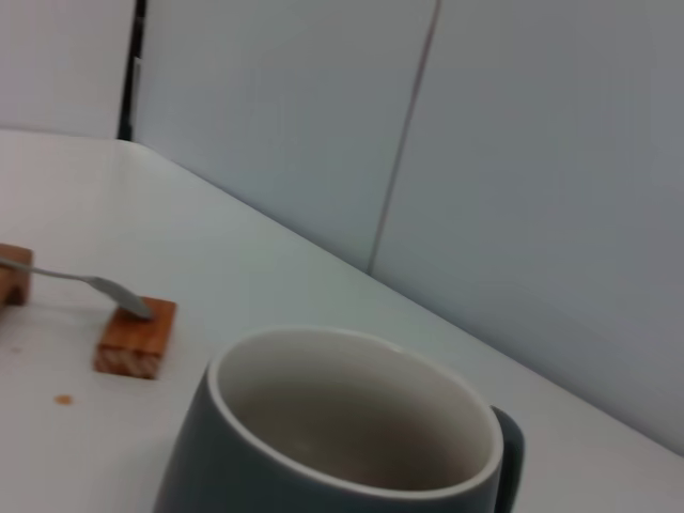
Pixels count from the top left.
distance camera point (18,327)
33.0 cm
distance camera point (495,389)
40.9 cm
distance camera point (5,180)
54.0 cm
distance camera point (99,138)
76.3 cm
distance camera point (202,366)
34.2 cm
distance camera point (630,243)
39.9 cm
